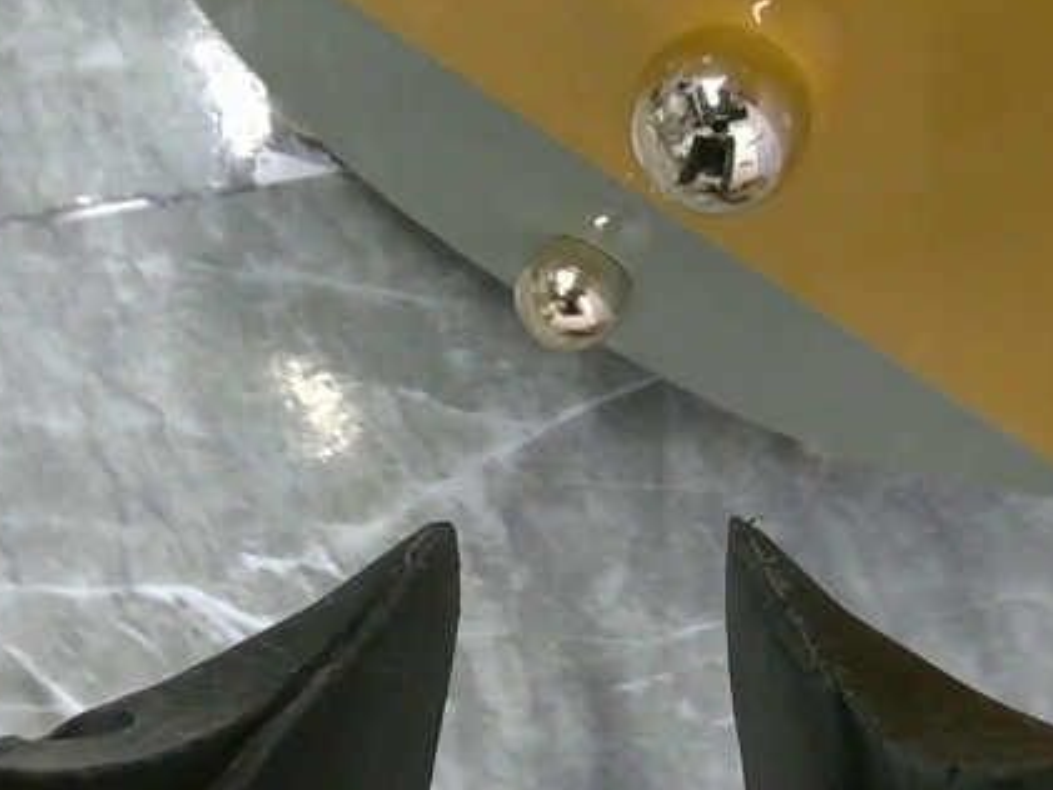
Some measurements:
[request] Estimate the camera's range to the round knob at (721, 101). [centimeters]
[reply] About 11.2 centimeters.
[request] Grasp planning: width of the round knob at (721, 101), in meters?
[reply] About 0.020 meters.
